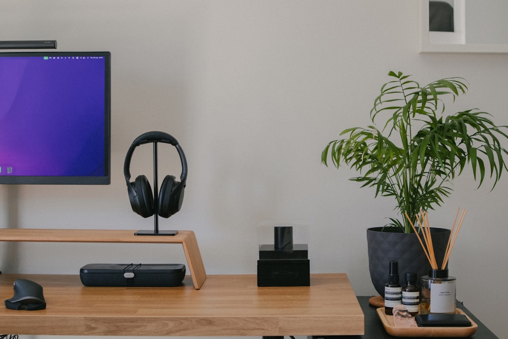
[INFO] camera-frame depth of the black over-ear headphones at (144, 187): 1.79 m
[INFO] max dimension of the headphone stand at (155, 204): 0.23 m
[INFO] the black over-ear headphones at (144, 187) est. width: 0.15 m
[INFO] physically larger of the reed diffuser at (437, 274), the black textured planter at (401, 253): the reed diffuser
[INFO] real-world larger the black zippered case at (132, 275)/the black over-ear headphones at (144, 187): the black zippered case
